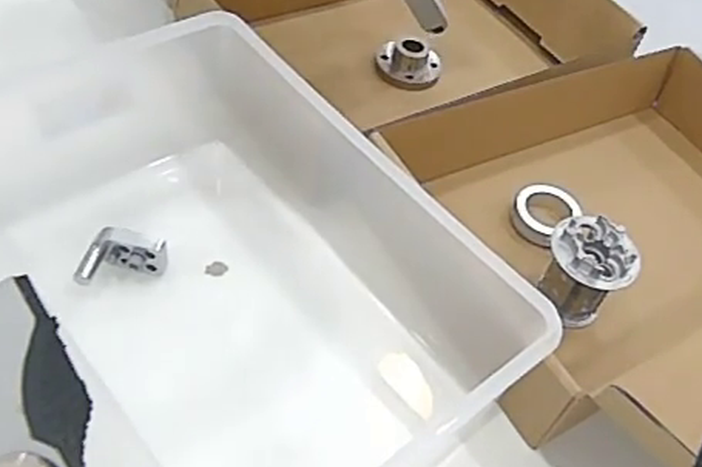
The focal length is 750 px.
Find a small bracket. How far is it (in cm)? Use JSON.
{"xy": [125, 259], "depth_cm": 42.9}
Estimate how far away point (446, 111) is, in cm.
51.3
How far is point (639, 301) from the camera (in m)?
0.495
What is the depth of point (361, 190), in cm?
43.9
